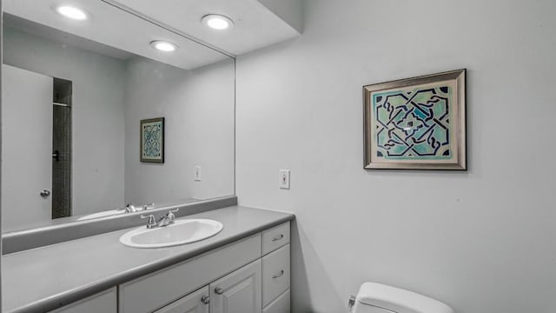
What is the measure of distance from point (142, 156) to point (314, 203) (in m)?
1.06

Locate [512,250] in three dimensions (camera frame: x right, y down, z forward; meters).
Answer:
(1.00, 0.40, 1.23)

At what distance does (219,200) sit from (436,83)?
1485mm

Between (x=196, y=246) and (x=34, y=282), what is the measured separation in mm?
525

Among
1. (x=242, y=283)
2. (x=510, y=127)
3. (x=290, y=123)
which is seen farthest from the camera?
(x=290, y=123)

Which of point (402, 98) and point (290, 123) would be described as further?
point (290, 123)

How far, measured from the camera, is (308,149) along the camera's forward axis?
1.78 meters

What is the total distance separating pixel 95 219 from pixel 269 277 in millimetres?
960

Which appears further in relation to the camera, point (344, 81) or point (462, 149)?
point (344, 81)

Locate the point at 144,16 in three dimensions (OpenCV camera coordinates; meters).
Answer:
(-0.74, -0.77, 1.59)

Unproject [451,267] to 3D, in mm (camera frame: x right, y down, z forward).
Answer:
(818, 523, 1354)

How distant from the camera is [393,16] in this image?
4.94ft

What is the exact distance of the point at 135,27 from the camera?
5.22 feet

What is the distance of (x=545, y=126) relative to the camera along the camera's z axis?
1.17 m

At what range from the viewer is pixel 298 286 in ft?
5.99

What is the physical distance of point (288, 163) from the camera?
6.10 ft

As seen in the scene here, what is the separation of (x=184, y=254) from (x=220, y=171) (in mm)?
1006

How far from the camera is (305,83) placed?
1.79 meters

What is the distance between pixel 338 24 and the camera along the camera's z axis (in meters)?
1.68

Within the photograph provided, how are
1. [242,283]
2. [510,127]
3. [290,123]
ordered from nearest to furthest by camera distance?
[510,127], [242,283], [290,123]

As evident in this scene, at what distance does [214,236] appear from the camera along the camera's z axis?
1353 millimetres

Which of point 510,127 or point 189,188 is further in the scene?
point 189,188

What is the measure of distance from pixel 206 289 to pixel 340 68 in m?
1.34
